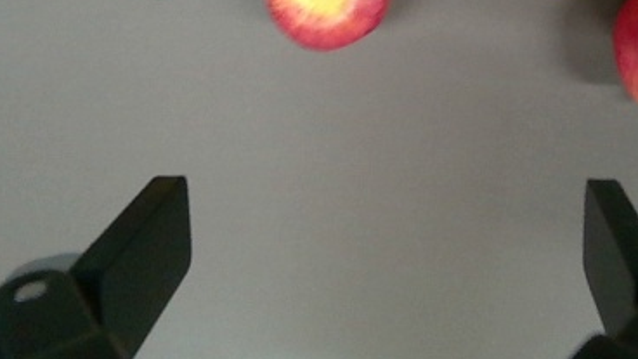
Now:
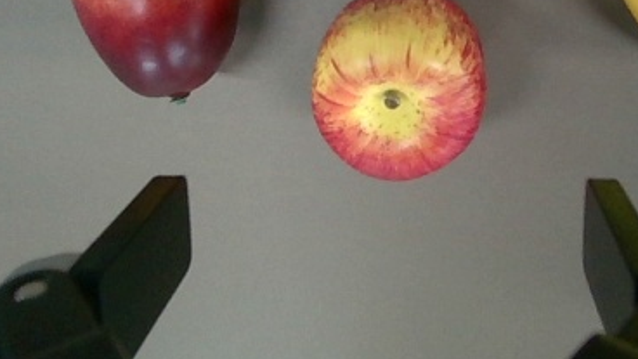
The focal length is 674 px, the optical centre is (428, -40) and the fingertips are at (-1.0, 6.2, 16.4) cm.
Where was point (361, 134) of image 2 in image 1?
[300, 12]
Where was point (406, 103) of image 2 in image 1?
out of view
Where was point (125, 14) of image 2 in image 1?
out of view
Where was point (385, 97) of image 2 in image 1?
out of view
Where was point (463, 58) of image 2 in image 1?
out of view
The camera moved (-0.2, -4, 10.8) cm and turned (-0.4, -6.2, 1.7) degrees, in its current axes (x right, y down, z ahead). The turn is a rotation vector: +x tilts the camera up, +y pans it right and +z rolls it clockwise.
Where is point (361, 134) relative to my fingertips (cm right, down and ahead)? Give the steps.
Same point in image 1: (300, 12)
Lens distortion: small
With the camera's turn undone = (300, 12) rotated by (0.4, 6.2, -1.7) degrees = (376, 9)
Disparity in y = 9 - 134 = -125 px
Pixels from centre = 9 - (-40) = 49 px
Depth = (focal length · move down - pixels from centre · move ahead) / disparity = (674 · (-4) - 49 · 10.8) / (-125) = (-2696 - 529.2) / (-125) = -3225.2 / (-125) = 25.8 cm
Right of the camera = (x - centre x) · depth / focal length = (361 - 428) · 25.8 / 674 = -2.6 cm
Down from the camera = (y - centre y) · depth / focal length = (134 - (-40)) · 25.8 / 674 = 6.7 cm
Offset = (right, down, depth) - fingertips = (-2.6, 6.7, 25.8) - (-1.0, 6.2, 16.4) = (-1.6, 0.5, 9.4) cm
Would closing now pinch that exact spot? no
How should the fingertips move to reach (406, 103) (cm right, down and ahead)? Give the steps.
Same point in image 1: out of view, so can't triangulate
Depth ≈ 25.7 cm
Right of the camera = (x - centre x) · depth / focal length = (406 - 428) · 25.7 / 674 = -0.8 cm
Down from the camera = (y - centre y) · depth / focal length = (103 - (-40)) · 25.7 / 674 = 5.5 cm
Offset = (right, down, depth) - fingertips = (-0.8, 5.5, 25.7) - (-1.0, 6.2, 16.4) = (0.2, -0.7, 9.3) cm
Would closing now pinch that exact spot? no
